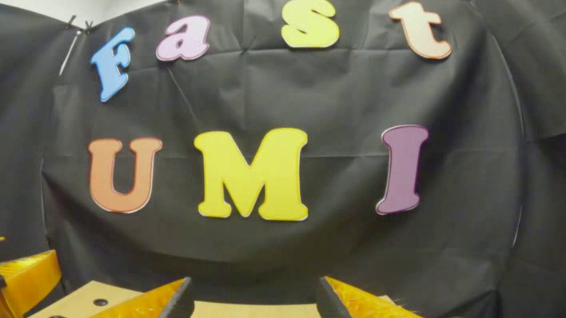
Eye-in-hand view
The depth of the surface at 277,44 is 839 mm.
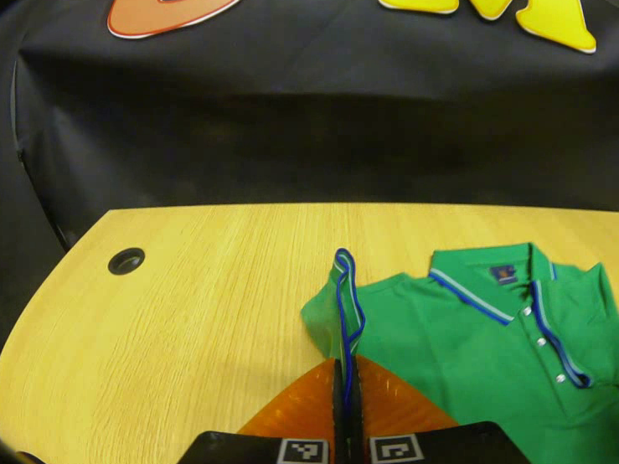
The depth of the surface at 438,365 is 156 mm.
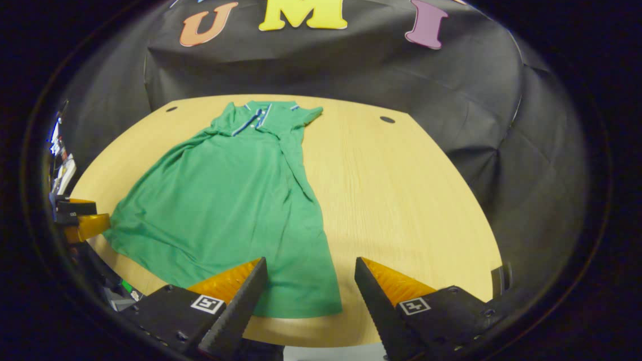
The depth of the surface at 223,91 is 666 mm.
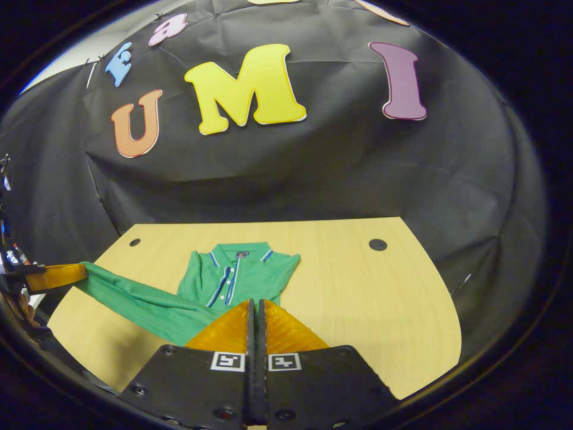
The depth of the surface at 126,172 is 619 mm.
